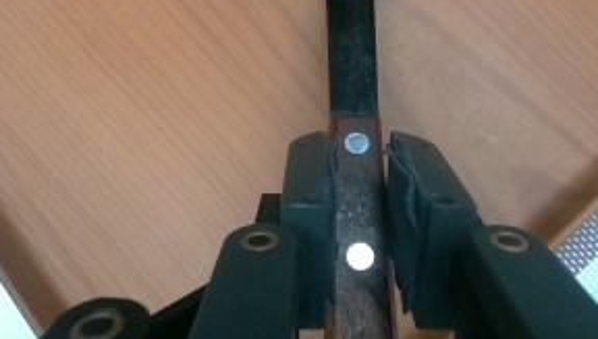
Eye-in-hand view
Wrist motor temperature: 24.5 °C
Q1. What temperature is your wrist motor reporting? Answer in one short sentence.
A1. My wrist motor is at 24.5 °C.

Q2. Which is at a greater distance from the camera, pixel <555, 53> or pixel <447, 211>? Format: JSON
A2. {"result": "pixel <555, 53>"}

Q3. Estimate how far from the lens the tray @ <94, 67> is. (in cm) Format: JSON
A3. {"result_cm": 15.9}

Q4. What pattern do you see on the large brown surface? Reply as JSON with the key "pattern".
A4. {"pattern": "wood grain"}

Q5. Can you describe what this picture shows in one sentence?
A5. Black gripper jaws are holding a dark brown handle with two round rivets above a brown wood-look surface with raised edges.

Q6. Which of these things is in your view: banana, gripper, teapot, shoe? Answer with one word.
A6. Gripper

